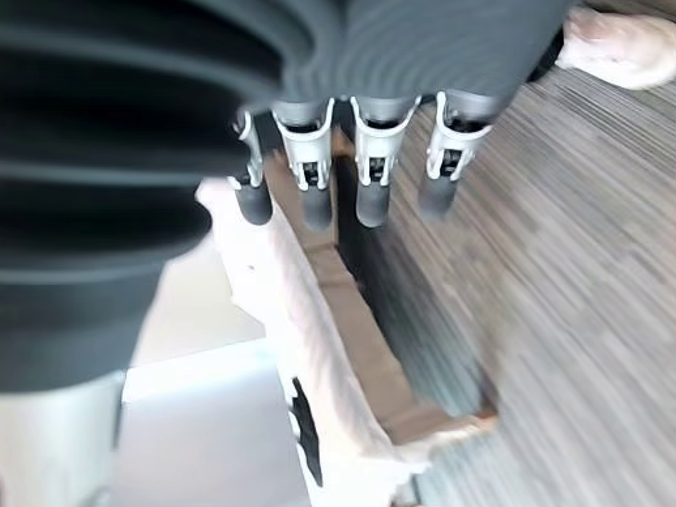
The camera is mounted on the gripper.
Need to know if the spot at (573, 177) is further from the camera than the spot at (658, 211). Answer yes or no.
yes
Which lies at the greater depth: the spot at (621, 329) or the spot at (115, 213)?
the spot at (621, 329)
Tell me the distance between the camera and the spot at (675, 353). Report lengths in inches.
27.8 inches
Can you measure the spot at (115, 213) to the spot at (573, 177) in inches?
36.6 inches
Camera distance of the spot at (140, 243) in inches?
2.6 inches
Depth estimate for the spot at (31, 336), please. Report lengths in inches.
2.6 inches
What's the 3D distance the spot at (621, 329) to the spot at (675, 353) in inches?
3.6 inches
